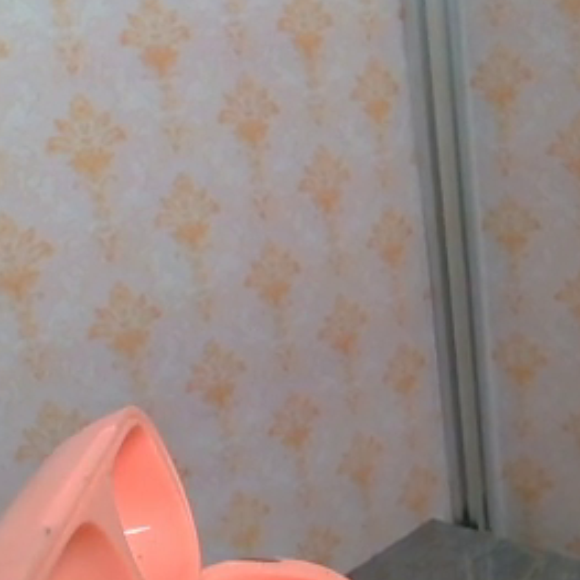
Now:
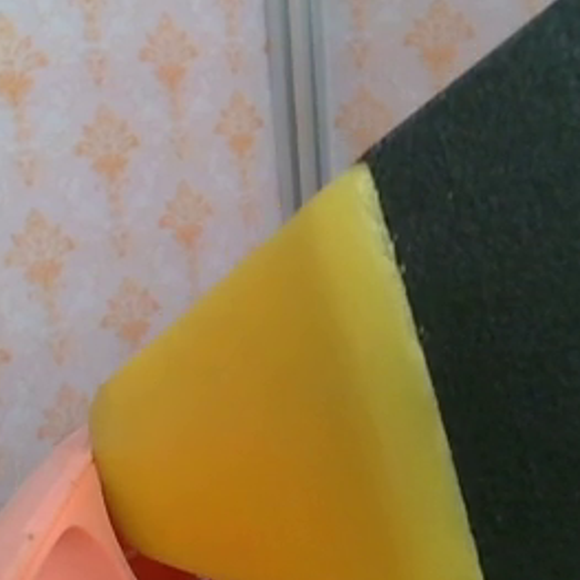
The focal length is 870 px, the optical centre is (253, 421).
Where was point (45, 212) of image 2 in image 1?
[191, 177]
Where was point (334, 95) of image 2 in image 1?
[470, 56]
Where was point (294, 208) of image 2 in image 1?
[431, 169]
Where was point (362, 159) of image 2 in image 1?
moved
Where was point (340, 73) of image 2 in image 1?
[476, 33]
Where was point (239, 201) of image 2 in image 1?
[376, 166]
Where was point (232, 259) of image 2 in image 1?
[371, 222]
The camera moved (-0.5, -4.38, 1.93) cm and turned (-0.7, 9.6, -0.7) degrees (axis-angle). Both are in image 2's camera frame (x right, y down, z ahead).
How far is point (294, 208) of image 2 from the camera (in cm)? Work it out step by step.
Match in image 1: (431, 169)
Lens distortion: small
Corrected for the turn = (431, 169) rotated by (0.7, -9.6, 0.7) degrees = (286, 164)
Disparity in y = 164 - 208 = -44 px
Pixels from centre = 164 - 421 = -257 px
Depth = (focal length · move down - pixels from centre · move ahead) / disparity = (870 · (-4.38) - (-257) · 1.93) / (-44) = (-3810.6 - (-496.01)) / (-44) = -3314.59 / (-44) = 75.3 cm
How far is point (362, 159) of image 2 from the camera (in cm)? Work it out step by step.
Match in image 1: it moved, so can't triangulate
Depth ≈ 5.5 cm
